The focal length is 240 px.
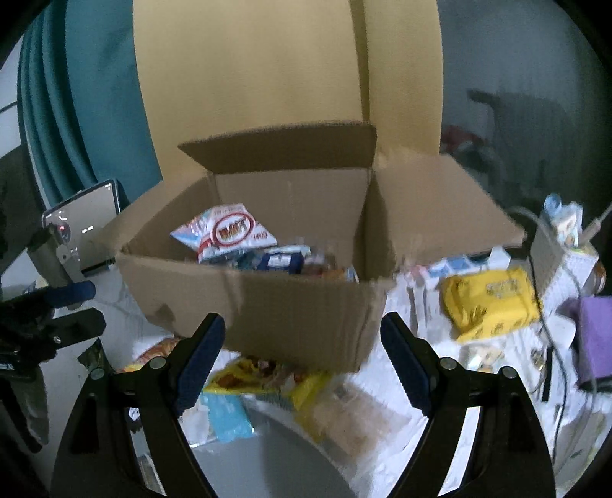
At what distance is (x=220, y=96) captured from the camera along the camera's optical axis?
27.8 cm

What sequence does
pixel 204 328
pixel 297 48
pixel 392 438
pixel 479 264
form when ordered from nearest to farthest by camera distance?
pixel 204 328, pixel 392 438, pixel 297 48, pixel 479 264

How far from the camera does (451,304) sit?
0.224m

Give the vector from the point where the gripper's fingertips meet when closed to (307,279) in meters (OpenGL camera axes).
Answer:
(0.002, 0.018, -0.025)

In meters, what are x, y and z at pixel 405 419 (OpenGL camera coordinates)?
(0.097, -0.159, -0.165)

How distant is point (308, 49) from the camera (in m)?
0.241

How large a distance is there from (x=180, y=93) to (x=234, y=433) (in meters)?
0.435

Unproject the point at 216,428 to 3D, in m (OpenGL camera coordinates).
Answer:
(-0.074, -0.152, -0.149)

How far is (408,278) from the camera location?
311 millimetres

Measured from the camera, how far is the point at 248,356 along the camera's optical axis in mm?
216

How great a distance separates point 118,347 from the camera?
0.237m

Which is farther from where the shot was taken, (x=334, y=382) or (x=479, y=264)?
(x=479, y=264)

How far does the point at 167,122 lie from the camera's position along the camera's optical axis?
0.302m

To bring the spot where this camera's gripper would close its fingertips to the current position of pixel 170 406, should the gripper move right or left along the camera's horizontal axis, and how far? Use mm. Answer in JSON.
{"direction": "left", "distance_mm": 41}

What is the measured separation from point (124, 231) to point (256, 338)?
0.715 ft

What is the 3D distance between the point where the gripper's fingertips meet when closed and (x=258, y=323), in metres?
0.063

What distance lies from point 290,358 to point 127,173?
19.06 inches

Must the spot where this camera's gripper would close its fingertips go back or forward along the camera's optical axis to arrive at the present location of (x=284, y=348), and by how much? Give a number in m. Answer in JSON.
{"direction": "forward", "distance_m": 0.059}

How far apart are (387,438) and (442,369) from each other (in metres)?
0.160

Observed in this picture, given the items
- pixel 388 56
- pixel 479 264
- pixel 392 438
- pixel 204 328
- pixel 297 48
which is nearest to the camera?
pixel 204 328

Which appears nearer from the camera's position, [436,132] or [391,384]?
[391,384]

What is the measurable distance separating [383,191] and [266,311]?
7.14 inches

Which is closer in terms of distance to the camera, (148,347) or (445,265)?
(148,347)

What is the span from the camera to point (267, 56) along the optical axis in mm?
246

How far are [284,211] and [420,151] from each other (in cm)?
23.9

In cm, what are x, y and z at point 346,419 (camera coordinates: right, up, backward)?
(3.6, -14.0, -15.7)

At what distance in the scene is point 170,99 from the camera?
27.4 centimetres
